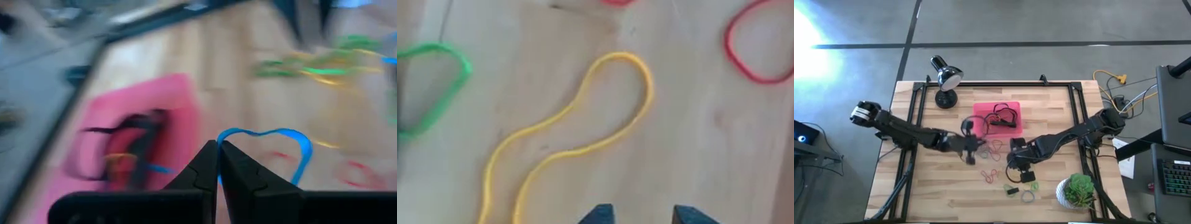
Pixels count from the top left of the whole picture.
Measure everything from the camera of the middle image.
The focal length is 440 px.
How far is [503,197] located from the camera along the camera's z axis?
7.82 inches

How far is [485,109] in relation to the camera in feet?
0.66

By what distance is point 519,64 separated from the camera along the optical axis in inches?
8.06

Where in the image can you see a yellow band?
(564, 155)

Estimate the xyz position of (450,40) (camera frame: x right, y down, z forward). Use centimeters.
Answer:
(-6.5, -3.2, 20.5)

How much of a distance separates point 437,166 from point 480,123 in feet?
0.09

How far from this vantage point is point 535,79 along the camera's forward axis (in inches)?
8.04

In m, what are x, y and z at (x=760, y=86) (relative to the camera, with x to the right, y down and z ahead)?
(0.077, -0.012, 0.206)

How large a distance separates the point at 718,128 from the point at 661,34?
0.05 meters

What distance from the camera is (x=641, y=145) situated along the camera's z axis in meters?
0.20

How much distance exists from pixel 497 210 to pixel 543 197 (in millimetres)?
22

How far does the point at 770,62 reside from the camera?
207mm

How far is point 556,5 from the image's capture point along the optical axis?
20.7 centimetres

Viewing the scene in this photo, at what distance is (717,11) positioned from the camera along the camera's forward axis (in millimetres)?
209

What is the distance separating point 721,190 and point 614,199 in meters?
0.05
